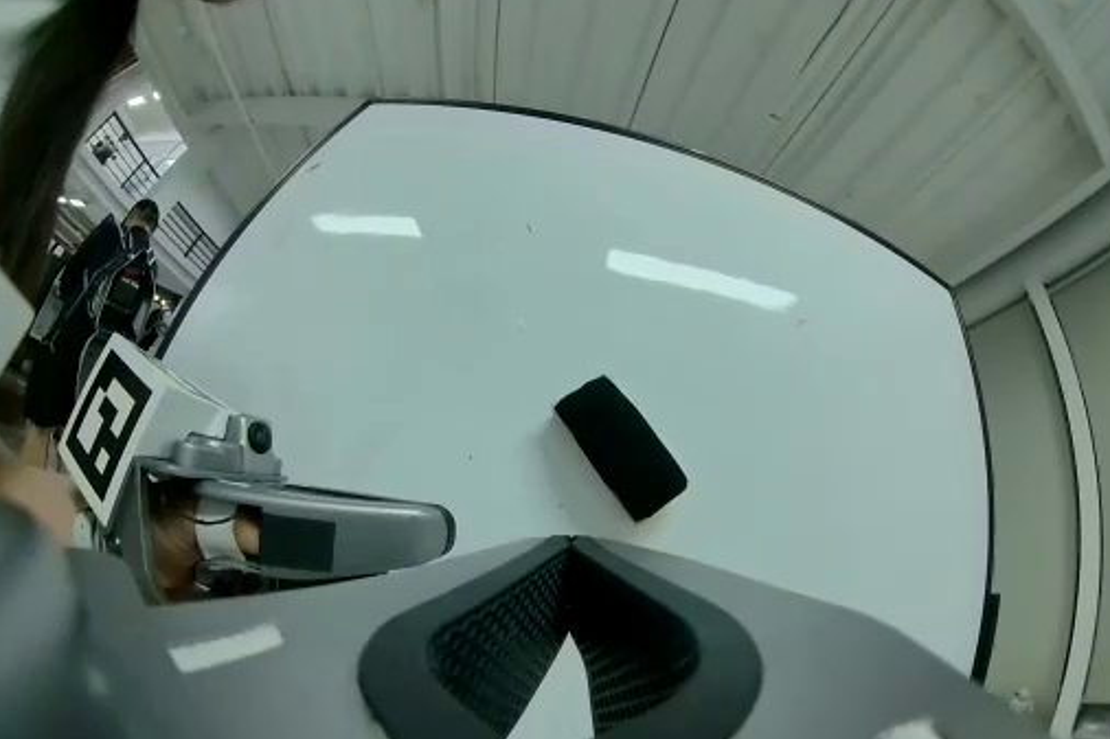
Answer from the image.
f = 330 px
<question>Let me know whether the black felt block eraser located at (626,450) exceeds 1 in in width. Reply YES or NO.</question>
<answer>YES</answer>
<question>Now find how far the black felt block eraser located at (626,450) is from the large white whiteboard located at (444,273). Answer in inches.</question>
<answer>The 3D distance between the large white whiteboard located at (444,273) and the black felt block eraser located at (626,450) comes to 9.4 in.</answer>
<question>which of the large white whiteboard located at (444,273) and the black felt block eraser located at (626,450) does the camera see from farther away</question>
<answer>Looking at the large white whiteboard located at (444,273) and the black felt block eraser located at (626,450), the one further back is the large white whiteboard.</answer>
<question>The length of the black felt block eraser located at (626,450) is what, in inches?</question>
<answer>Taking its longest dimension, the black felt block eraser located at (626,450) measures about 4.3 in.</answer>
